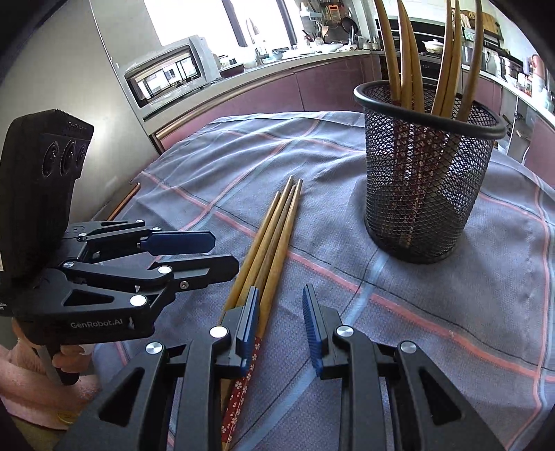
**Question:** What's the depth to the spot at pixel (x=419, y=385)? Answer in inches. Just the number.
**Answer:** 1.8

**Question:** In this image, is the spot at pixel (x=151, y=397) over 3.6 inches away from the camera? Return a boolean.
**Answer:** false

**Question:** Can you tell if the spot at pixel (x=272, y=169) is closer to the camera than the microwave near (x=167, y=73)? Return a boolean. If something is missing from the image, reply 'unknown'.
**Answer:** true

